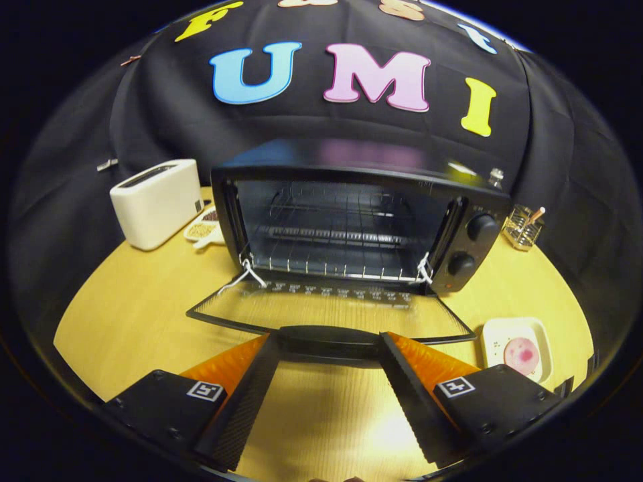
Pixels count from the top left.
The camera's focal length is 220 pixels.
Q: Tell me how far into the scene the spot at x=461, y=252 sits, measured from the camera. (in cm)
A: Depth: 22.7cm.
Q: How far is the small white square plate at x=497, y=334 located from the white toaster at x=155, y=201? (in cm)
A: Around 62.1cm, point to point.
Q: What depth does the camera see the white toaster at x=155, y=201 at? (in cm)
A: I'd say 32.1cm.
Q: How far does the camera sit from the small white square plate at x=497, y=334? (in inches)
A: I'd say 8.2in.
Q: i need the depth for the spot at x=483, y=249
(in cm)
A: The spot at x=483, y=249 sits about 22.3cm away.
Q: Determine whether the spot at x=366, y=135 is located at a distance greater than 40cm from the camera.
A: Yes.
